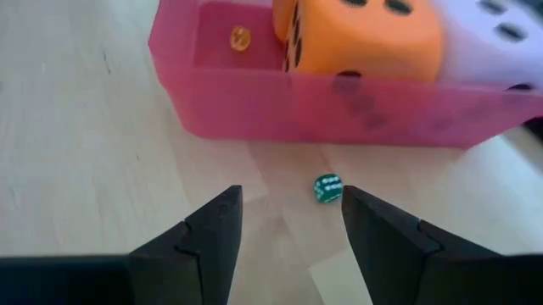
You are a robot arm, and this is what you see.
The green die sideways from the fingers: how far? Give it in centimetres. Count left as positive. -2.4
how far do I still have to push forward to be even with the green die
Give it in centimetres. 5.1
